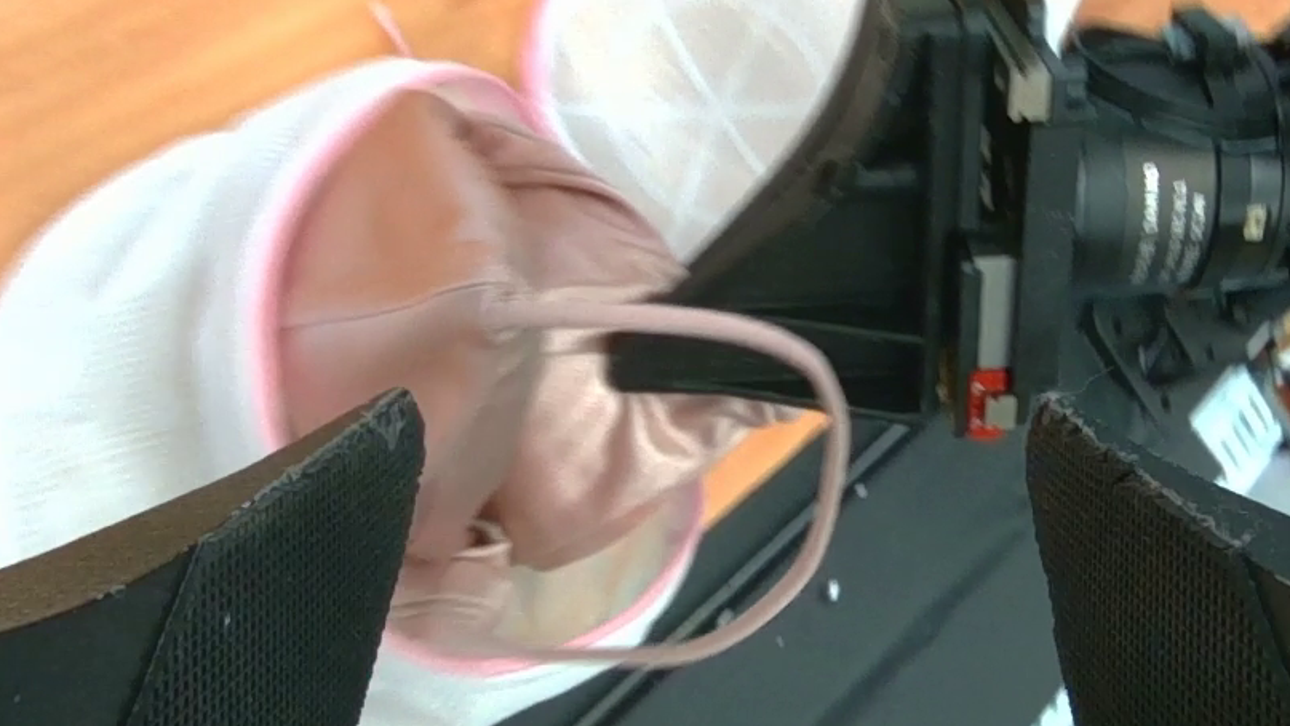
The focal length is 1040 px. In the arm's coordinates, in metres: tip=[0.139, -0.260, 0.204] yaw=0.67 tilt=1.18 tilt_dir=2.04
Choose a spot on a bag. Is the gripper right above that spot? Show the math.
Bag: pixel (96, 371)
Going straight down, the gripper lands at: (448, 491)
Gap right in the image ≈ -0.097 m
Gap up in the image ≈ 0.027 m
Image right, in the arm's axes = (cos(yaw), sin(yaw)) = (cos(0.67), sin(0.67)) = (0.784, 0.621)
Image up, in the arm's axes = (-sin(yaw), cos(yaw)) = (-0.621, 0.784)
Move = gap right × image right + gap up × image up = -0.097 × (0.784, 0.621) + 0.027 × (-0.621, 0.784) = (-0.093, -0.039) m
New position = tip + move = (0.139, -0.260) + (-0.093, -0.039) = (0.046, -0.299) m
Distance to move = √((-0.093)² + (-0.039)²) = 0.101 m
Lined up (within 0.02 m)? 0.101 ≥ 0.02, so no
